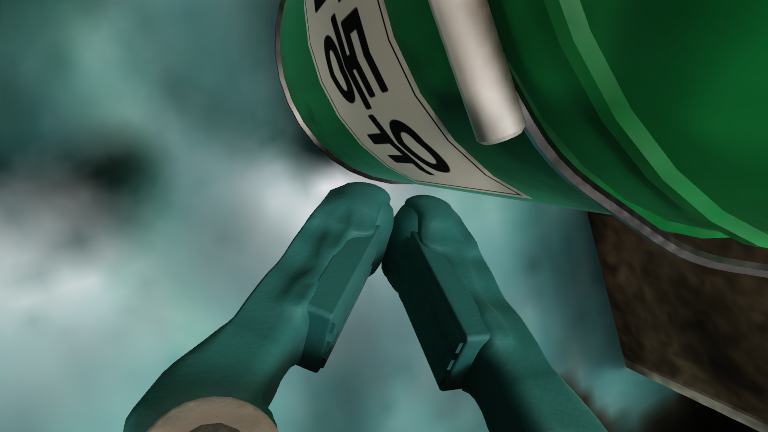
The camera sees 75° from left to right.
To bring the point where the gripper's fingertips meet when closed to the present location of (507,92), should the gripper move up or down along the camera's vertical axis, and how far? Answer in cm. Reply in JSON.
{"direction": "up", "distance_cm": 2.9}

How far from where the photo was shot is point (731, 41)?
0.079 metres

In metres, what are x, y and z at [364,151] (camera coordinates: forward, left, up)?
(0.310, 0.012, 0.040)

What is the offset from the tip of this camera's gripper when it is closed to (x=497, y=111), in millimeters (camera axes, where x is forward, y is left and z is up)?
(-12, -25, 25)

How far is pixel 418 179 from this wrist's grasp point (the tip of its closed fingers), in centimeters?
17.5

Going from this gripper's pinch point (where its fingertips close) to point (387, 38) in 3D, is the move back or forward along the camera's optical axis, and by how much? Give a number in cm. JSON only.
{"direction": "forward", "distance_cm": 5.7}

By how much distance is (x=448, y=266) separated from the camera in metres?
0.102

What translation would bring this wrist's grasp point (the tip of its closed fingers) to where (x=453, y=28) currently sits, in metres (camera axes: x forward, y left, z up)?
(-0.015, -0.014, 0.042)

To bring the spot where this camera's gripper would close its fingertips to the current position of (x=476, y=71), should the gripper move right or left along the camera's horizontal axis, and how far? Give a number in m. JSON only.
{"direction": "right", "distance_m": 0.020}

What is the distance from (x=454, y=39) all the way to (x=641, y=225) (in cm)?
6.7

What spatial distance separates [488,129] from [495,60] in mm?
15

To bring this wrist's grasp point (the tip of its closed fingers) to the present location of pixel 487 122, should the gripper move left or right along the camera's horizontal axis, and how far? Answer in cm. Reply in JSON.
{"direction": "right", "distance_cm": 2.3}

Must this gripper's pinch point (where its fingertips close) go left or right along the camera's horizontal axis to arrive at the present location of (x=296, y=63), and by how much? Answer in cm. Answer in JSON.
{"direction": "left", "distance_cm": 5.8}

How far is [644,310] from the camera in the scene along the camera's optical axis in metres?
0.482

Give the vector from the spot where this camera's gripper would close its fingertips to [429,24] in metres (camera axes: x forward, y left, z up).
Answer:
(0.028, -0.013, 0.060)

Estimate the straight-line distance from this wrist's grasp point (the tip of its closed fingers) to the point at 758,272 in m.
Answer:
0.101

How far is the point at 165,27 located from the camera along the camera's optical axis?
0.353 m

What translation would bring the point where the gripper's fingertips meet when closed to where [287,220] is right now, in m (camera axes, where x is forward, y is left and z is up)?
(0.275, 0.078, -0.002)

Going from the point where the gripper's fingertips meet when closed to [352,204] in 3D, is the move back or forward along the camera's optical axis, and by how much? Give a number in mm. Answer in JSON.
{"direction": "back", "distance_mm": 17}
